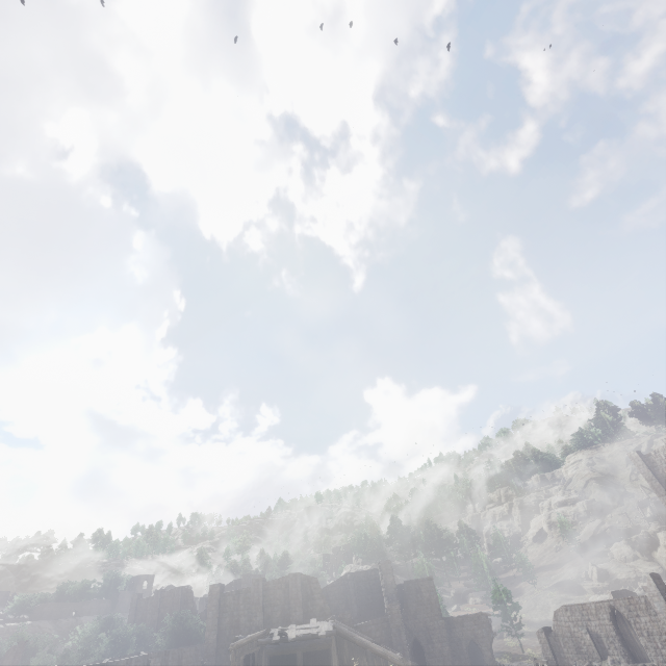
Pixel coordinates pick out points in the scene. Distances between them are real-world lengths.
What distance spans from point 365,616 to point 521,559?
163 feet

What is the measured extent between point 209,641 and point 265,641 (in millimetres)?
18547

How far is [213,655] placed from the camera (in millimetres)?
33812

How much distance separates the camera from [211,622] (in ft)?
116

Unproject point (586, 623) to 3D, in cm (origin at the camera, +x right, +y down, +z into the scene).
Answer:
(2525, 2899, 3319)

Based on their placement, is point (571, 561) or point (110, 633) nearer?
point (110, 633)

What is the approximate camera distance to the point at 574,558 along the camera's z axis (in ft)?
252

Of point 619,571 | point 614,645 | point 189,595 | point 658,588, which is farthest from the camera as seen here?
point 619,571

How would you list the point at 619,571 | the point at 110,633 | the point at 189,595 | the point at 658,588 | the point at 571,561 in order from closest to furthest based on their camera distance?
1. the point at 658,588
2. the point at 189,595
3. the point at 619,571
4. the point at 110,633
5. the point at 571,561

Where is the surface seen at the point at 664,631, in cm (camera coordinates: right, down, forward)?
(2778, 2498, 2791)

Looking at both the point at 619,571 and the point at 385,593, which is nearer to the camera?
the point at 385,593

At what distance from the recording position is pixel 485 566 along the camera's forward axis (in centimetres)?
6500

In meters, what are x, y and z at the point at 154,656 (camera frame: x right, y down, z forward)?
(-14.61, 26.46, 27.27)

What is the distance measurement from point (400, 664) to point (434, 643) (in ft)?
82.3

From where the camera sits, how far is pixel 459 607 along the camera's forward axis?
7375 cm

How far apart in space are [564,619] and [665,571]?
39477 mm

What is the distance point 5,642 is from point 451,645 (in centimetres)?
7725

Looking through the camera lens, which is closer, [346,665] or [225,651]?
[346,665]

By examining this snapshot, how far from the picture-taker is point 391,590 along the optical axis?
38.4m

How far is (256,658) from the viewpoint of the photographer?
72.5 ft

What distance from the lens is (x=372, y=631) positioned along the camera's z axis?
33.2 meters

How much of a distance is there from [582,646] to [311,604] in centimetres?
2735

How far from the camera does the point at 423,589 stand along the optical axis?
45094 millimetres
